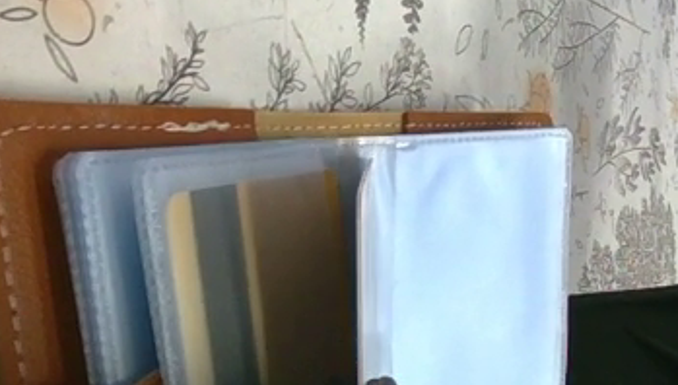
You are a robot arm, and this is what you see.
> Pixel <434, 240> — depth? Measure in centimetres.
about 16.7 cm
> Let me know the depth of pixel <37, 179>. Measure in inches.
about 4.4 in
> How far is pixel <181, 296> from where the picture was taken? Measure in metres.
about 0.117 m
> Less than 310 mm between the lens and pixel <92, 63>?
yep
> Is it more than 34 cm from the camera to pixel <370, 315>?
nope
